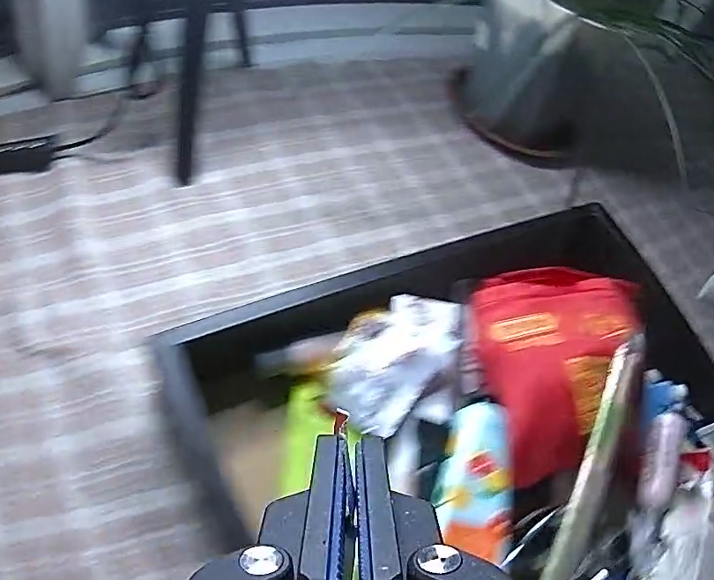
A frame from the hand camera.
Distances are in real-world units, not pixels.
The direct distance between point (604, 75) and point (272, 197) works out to 11.7 inches.
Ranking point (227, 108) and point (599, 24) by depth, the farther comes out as point (227, 108).
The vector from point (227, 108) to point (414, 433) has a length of 11.8 inches.
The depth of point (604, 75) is 16.0 inches.
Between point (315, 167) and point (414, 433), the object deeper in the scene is point (315, 167).
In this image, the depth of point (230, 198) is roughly 14.4 inches.
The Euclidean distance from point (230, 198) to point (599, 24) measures 12.1 inches.
